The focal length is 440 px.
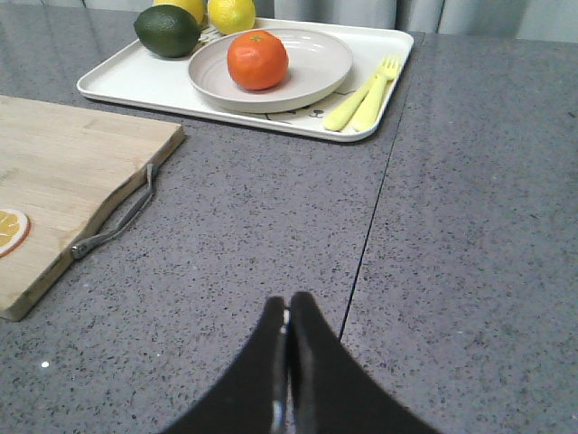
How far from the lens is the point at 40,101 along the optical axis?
1.703 ft

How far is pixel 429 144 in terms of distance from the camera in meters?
0.449

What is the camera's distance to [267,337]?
0.090m

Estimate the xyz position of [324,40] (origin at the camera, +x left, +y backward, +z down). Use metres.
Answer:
(-0.050, -0.585, -0.218)

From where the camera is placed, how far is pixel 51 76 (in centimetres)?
60.3

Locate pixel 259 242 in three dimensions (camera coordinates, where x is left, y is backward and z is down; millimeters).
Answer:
(22, -361, 29)

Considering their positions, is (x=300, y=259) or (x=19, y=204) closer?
(x=300, y=259)

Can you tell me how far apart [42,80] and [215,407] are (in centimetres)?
64.7

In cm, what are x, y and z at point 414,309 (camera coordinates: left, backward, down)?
(-8.9, -30.8, 7.1)

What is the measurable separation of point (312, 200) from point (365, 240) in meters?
0.064

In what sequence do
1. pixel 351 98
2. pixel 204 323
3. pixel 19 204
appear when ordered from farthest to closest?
1. pixel 351 98
2. pixel 19 204
3. pixel 204 323

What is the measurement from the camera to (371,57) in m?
0.590

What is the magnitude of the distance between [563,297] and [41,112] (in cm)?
53.0

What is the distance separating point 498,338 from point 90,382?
261 mm

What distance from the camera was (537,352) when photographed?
282 millimetres

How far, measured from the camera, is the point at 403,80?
548 millimetres

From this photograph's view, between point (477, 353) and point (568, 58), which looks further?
point (568, 58)

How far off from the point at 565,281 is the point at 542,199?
88 mm

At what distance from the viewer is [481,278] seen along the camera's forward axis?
0.325 m

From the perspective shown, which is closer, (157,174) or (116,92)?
(157,174)

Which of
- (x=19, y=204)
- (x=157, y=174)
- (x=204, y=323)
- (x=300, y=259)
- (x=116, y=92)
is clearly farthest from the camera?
(x=116, y=92)

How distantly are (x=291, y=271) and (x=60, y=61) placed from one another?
0.510 meters

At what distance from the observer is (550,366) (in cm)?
27.4
